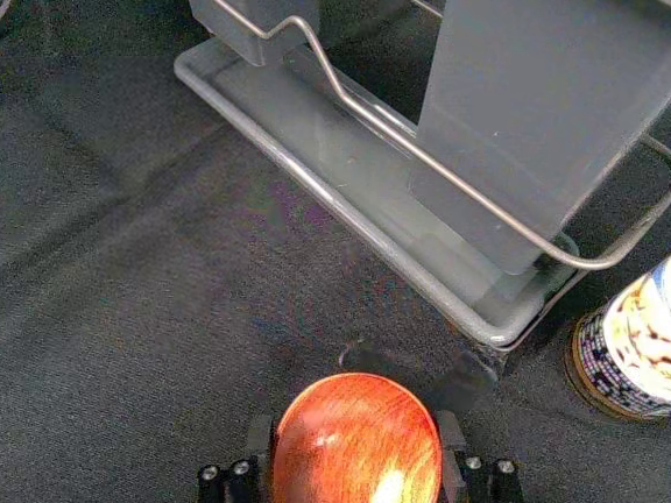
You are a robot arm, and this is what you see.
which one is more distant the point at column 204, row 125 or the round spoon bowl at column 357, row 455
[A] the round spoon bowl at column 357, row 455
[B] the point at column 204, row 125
[B] the point at column 204, row 125
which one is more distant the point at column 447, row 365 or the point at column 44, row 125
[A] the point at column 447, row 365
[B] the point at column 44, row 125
[B] the point at column 44, row 125
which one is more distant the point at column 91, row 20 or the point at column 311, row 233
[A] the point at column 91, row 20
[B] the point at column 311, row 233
[A] the point at column 91, row 20
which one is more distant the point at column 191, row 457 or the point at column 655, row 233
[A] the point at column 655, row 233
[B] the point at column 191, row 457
[A] the point at column 655, row 233
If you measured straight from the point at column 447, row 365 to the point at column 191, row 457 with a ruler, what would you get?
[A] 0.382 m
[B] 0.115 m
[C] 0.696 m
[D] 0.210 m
[B] 0.115 m
